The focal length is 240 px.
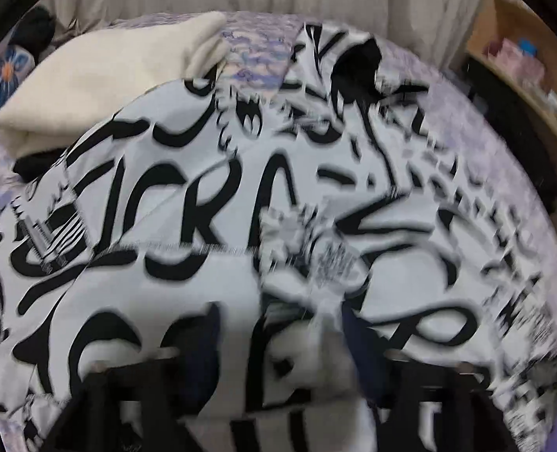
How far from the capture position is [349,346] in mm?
97

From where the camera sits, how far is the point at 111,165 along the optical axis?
0.157 metres

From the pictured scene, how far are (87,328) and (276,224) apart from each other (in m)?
0.152

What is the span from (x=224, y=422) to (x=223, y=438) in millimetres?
11

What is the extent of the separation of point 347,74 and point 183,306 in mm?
394

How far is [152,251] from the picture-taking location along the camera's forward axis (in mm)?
145

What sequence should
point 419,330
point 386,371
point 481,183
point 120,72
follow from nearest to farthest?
point 386,371 → point 419,330 → point 120,72 → point 481,183

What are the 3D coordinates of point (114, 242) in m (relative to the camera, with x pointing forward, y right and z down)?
(0.142, -0.116, 0.009)

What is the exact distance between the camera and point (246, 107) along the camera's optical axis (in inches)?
8.98

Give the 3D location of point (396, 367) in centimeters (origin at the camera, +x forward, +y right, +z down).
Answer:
(7.0, 4.4, 5.1)

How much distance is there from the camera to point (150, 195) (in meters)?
0.164

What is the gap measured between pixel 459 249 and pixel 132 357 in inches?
11.40

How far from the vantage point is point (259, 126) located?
0.718ft

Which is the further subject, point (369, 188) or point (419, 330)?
point (369, 188)

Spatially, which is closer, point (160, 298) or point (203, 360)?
point (203, 360)

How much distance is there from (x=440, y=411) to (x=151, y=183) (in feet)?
0.717

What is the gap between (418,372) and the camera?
2.52 inches

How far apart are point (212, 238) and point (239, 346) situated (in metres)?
0.074

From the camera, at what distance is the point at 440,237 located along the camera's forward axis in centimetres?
19.9

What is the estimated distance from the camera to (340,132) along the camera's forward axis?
0.825 feet

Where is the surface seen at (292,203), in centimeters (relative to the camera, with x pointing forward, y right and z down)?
(18.8, 1.1, -1.7)

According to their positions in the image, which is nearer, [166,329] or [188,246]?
[166,329]

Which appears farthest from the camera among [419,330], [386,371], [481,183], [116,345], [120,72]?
[481,183]
